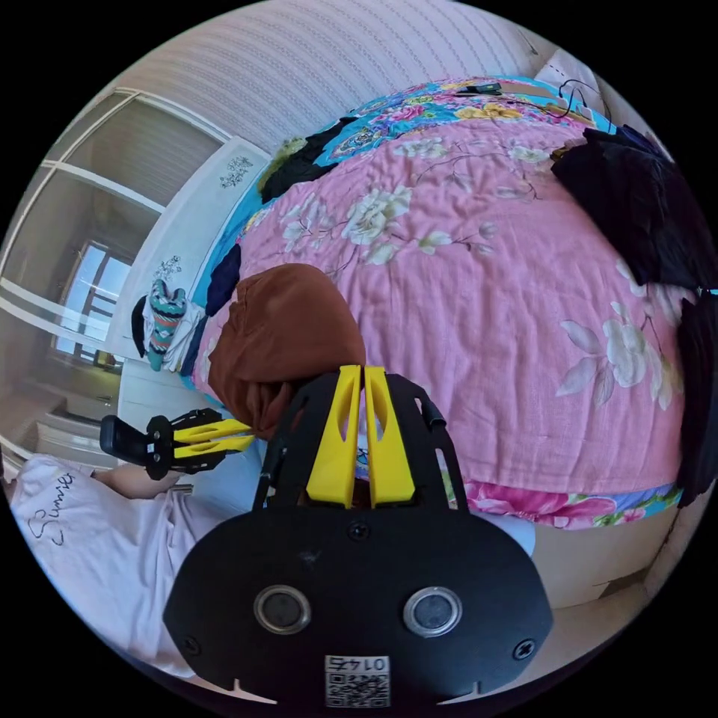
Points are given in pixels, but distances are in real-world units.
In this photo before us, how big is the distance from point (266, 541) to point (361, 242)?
394mm

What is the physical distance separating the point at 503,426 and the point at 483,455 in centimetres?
3.6

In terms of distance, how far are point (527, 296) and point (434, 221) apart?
0.18m

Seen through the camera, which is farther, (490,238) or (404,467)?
(490,238)

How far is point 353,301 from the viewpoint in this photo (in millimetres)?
304

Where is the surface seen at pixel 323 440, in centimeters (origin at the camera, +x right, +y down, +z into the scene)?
(-1.3, 2.7, 7.5)

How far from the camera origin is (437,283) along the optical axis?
0.23 m

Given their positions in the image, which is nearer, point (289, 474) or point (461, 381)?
point (289, 474)

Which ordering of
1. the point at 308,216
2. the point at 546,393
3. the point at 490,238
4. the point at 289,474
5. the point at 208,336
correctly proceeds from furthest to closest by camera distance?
the point at 208,336, the point at 308,216, the point at 490,238, the point at 546,393, the point at 289,474

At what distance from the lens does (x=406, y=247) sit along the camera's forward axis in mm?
273

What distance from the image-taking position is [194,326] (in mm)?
691

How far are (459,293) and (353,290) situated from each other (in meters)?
0.16

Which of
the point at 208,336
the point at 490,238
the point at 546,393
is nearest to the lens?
the point at 546,393

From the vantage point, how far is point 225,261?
0.72 meters

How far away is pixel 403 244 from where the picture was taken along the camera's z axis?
0.28 m

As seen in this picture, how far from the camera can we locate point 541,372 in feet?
0.52

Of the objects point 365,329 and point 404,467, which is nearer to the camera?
point 404,467

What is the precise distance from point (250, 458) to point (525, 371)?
0.59 m

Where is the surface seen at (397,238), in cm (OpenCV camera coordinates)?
(6.0, -20.0, 28.9)

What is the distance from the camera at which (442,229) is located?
9.81 inches

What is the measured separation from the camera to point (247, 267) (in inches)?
22.88

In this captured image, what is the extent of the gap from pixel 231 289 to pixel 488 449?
822 mm

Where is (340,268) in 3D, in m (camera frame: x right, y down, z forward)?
(-0.032, -0.171, 0.340)
